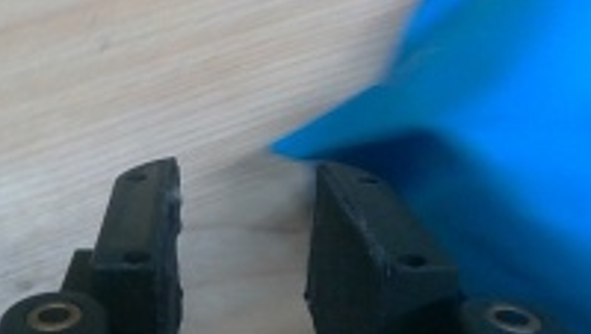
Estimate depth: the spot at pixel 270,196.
162 millimeters

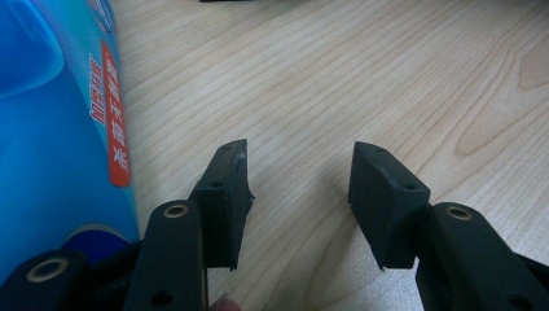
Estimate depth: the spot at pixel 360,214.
96 millimeters

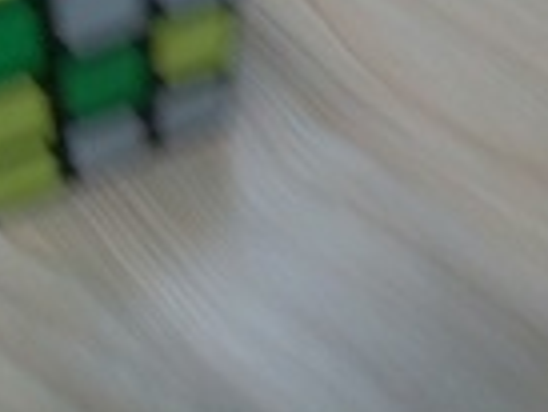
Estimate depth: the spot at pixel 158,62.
160 millimeters

